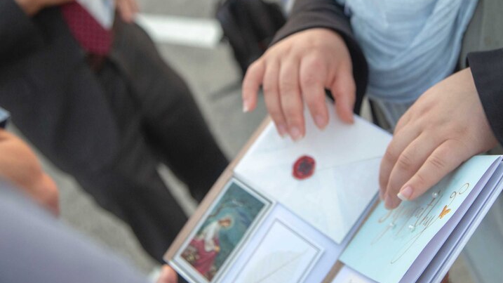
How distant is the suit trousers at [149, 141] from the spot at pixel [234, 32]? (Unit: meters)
approx. 0.63 m
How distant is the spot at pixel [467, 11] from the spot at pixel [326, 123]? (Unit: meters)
approx. 0.32 m
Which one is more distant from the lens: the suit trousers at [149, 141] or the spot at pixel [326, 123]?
the suit trousers at [149, 141]
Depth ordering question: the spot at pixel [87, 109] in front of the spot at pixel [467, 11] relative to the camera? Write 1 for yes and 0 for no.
0
